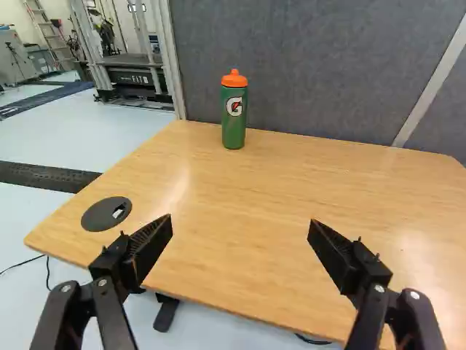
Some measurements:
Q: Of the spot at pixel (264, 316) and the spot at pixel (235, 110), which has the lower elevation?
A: the spot at pixel (264, 316)
